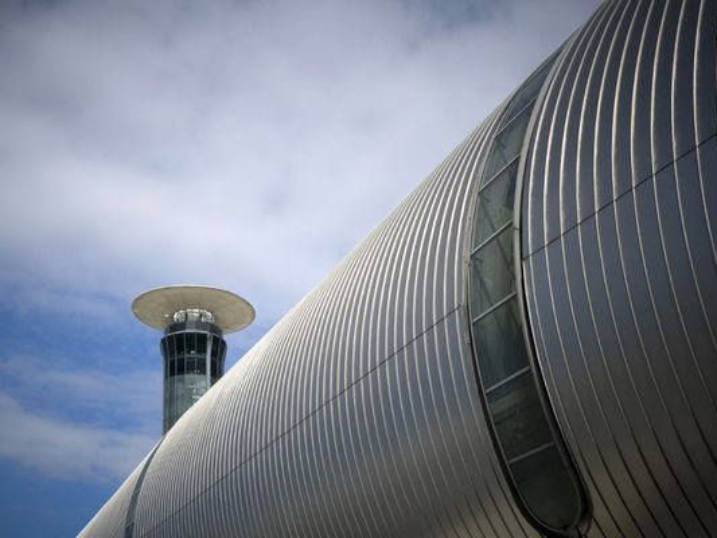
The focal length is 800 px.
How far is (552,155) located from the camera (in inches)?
464

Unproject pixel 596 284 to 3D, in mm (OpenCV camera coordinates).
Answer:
(3026, 197, 10159)

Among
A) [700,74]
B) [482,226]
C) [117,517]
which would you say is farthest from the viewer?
[117,517]

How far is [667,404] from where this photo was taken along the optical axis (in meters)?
9.28

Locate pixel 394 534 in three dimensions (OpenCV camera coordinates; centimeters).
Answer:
(68, 500, 1500)

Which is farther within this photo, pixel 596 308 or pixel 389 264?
pixel 389 264

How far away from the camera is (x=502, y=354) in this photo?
12056 mm

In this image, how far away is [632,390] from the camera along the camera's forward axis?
9.68 meters

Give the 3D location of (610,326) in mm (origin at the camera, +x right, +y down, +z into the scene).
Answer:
(3126, 711, 9933)

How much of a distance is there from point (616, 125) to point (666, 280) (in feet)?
8.01

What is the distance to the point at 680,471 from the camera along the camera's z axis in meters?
9.27

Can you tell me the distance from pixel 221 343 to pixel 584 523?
162 ft

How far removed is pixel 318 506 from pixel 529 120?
9.43 m

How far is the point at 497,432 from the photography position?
479 inches

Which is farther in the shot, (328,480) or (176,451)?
(176,451)

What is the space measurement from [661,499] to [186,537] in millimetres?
18409

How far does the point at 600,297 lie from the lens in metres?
10.1

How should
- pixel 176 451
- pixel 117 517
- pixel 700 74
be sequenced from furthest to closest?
pixel 117 517 → pixel 176 451 → pixel 700 74

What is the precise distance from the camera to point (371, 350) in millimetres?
15980

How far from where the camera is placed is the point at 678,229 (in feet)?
30.0

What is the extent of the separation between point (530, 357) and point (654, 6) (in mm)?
5327

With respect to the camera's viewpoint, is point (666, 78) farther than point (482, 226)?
No

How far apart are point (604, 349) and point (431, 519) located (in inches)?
213
